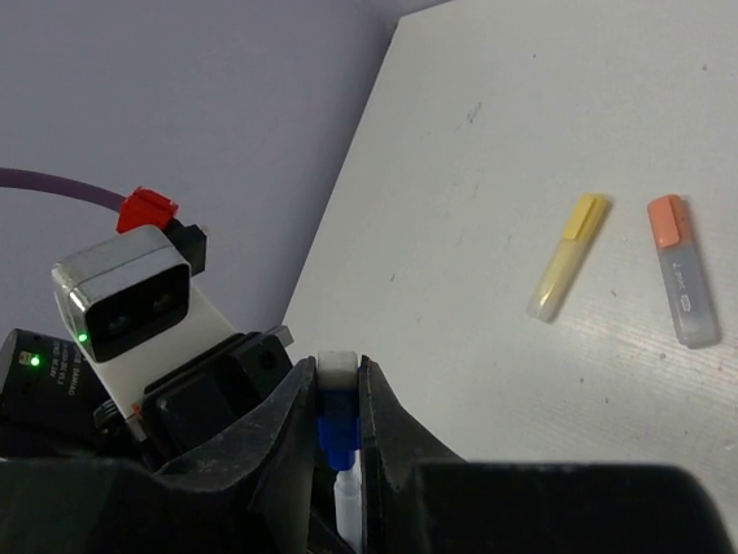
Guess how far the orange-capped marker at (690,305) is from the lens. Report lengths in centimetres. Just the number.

35.9

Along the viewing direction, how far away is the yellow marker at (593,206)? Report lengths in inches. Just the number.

17.1

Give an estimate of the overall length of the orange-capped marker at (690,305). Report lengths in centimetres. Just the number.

11.7

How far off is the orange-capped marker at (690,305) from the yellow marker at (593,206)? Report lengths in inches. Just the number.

4.7

